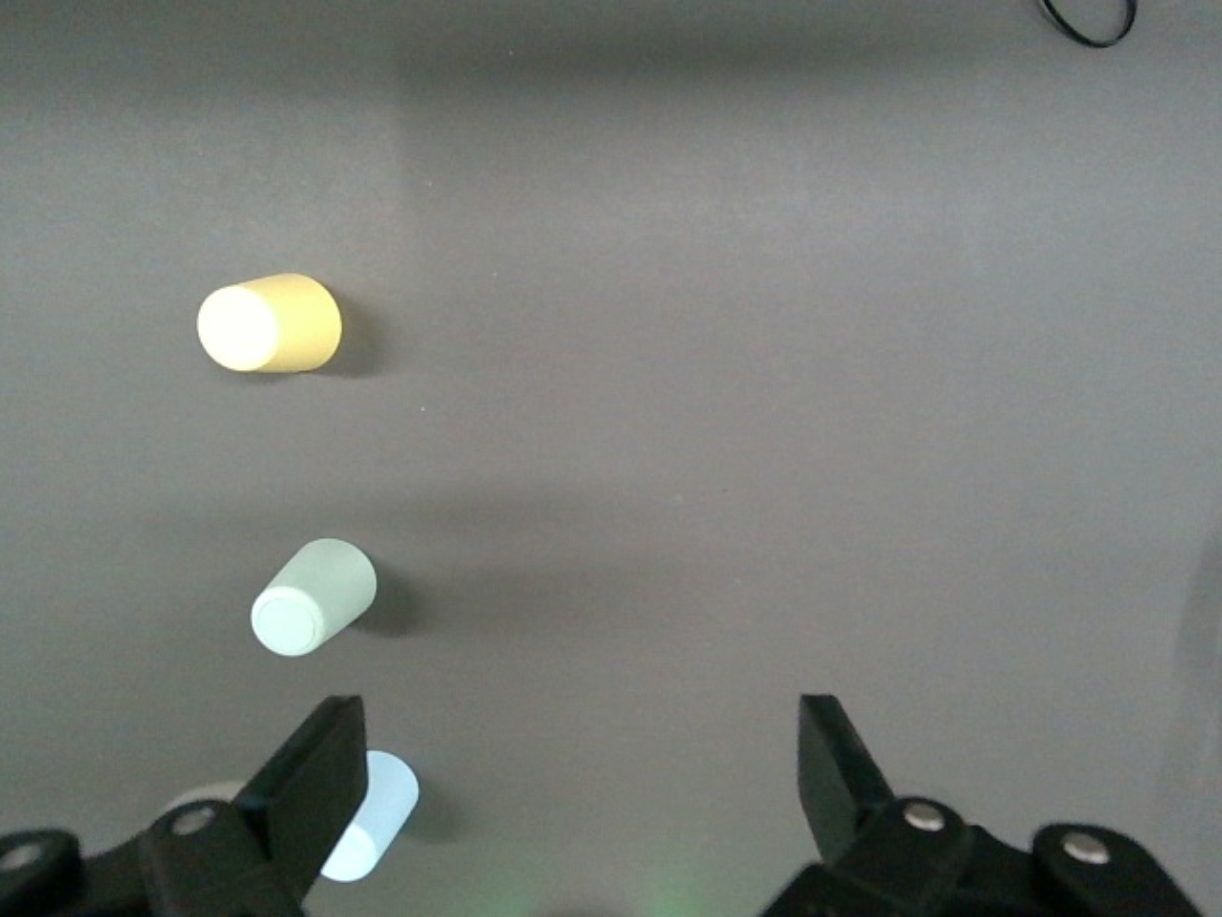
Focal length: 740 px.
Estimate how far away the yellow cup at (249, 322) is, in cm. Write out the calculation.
Actual size ≈ 10.2 cm
Opposite edges: (197, 322), (340, 322)
Size in pixels = 340 − 197 = 143 px
Distance = focal length × actual size / size in pixels = 740 × 10.2 / 143 = 52.8 cm
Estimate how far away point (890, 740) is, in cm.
64.5
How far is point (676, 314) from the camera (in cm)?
56.4
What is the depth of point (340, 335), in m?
0.578
